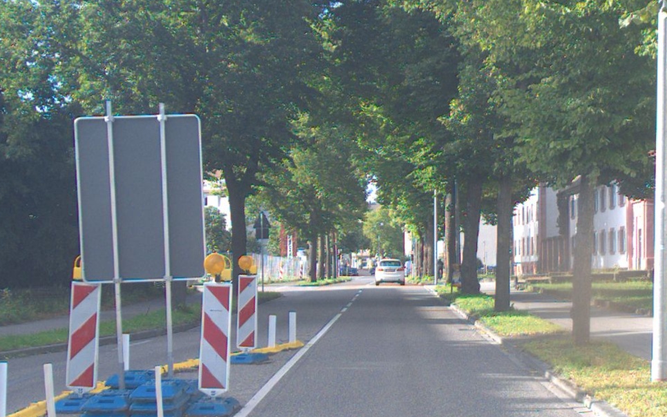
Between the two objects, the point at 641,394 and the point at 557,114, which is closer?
the point at 641,394

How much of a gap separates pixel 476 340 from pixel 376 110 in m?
28.3

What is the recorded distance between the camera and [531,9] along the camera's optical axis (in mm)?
15306

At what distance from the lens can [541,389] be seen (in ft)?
43.0

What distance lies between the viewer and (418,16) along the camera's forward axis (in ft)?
120

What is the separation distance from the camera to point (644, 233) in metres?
65.7

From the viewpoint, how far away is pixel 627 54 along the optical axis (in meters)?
16.0

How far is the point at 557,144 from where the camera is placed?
55.4 feet

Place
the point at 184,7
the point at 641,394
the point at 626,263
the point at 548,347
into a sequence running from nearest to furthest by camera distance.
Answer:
the point at 641,394
the point at 548,347
the point at 184,7
the point at 626,263

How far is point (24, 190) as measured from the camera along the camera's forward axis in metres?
37.8

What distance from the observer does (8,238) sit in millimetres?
38480

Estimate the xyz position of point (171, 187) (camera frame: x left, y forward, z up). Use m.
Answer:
(1.64, 11.72, 0.20)

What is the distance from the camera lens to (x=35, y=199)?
1620 inches

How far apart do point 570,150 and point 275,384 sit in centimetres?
656

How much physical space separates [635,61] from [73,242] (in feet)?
92.0

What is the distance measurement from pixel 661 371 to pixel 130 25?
1668cm

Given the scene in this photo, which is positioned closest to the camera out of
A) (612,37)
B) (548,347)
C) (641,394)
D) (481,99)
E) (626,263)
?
(641,394)

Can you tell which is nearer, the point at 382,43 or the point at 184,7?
the point at 184,7

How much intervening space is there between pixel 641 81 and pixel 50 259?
2784cm

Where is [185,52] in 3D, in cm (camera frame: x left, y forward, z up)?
(361, 2829, 365)

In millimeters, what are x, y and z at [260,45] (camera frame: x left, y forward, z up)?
(1852, 29692, 4037)

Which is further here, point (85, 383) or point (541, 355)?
point (541, 355)

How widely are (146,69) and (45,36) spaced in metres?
3.84
